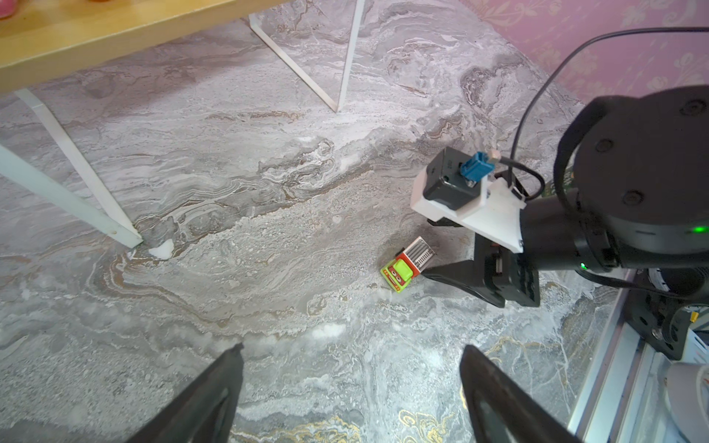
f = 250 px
| the white leg seen at 77,205 left or right of hand | left |
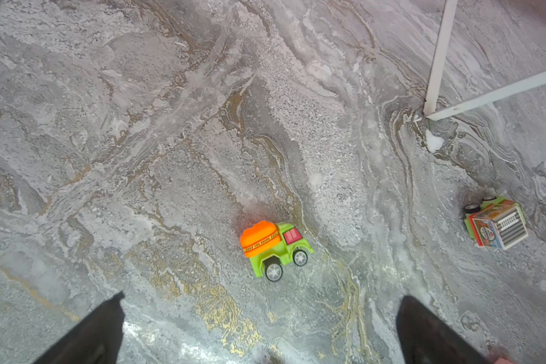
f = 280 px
| the orange truck seen at 275,245 left or right of hand | right |
